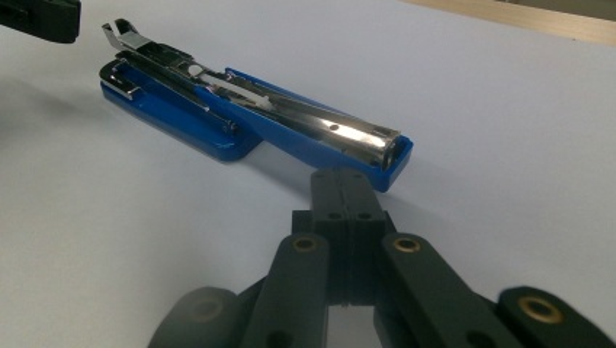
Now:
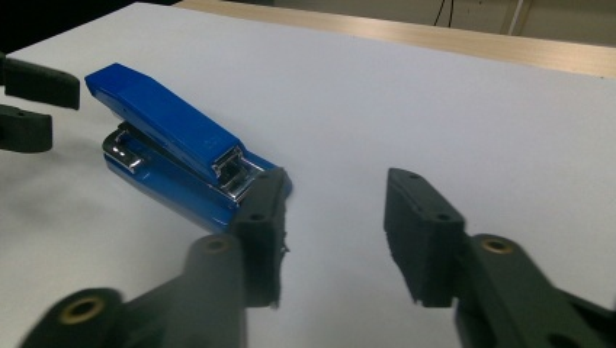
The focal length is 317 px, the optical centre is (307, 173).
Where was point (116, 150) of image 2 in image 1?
[114, 78]
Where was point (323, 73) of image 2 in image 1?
[316, 22]
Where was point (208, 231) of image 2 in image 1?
[206, 155]
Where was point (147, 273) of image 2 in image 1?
[147, 185]
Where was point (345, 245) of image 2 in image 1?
hidden
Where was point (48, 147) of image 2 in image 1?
moved
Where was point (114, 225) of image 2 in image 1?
[113, 146]
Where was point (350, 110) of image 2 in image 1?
[341, 56]
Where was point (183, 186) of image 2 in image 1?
[180, 112]
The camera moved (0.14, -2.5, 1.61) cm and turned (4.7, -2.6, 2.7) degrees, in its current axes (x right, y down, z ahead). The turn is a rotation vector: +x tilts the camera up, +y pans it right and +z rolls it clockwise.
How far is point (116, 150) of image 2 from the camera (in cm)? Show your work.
In image 1: (114, 78)
Lens distortion: small
Without the rotation = (114, 78) rotated by (-4.7, 2.6, -2.7) degrees = (133, 116)
Parallax in y = 116 - 150 = -34 px
Pixels from centre = 116 - 173 = -57 px
Depth = (focal length · move down - pixels from centre · move ahead) / parallax = (317 · (-2.5) - (-57) · 1.61) / (-34) = (-792.5 - (-91.77)) / (-34) = -700.73 / (-34) = 20.6 cm
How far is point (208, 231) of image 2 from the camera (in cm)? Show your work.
In image 1: (206, 155)
Lens distortion: small
Without the rotation = (206, 155) rotated by (-4.7, 2.6, -2.7) degrees = (222, 185)
Parallax in y = 185 - 231 = -46 px
Pixels from centre = 185 - 173 = 12 px
Depth = (focal length · move down - pixels from centre · move ahead) / parallax = (317 · (-2.5) - 12 · 1.61) / (-46) = (-792.5 - 19.32) / (-46) = -811.82 / (-46) = 17.6 cm
